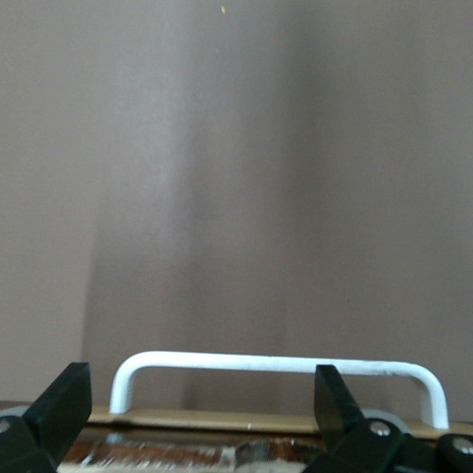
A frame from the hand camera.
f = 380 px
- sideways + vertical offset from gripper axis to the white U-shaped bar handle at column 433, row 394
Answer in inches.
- 5.0 in to the right / 1.2 in down.
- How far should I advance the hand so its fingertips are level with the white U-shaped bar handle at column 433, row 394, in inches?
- Approx. 1.9 in.
